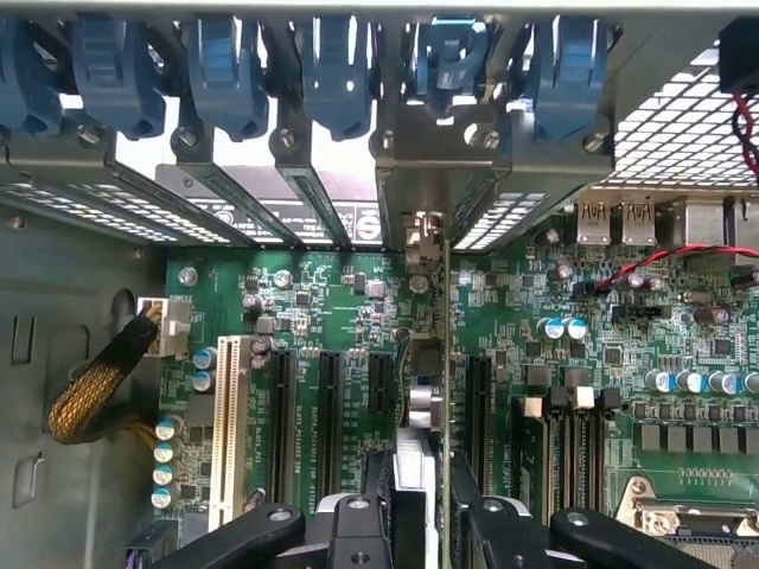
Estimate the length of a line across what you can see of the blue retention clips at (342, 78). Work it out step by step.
Real span ≈ 1.1 cm
Opposite edges: (304, 80), (366, 77)
Apparent span = √((366 - 304)² + (80 - 77)²) = 62 px
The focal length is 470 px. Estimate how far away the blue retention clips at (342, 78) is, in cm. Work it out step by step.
Depth = focal length × real span / apparent span = 470 × 1.1 / 62 = 8.3 cm
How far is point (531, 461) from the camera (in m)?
0.179
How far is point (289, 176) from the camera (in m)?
0.102
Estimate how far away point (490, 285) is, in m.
0.201
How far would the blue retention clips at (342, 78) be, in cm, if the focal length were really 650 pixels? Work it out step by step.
Depth = focal length × real span / apparent span = 650 × 1.1 / 62 = 11.5 cm
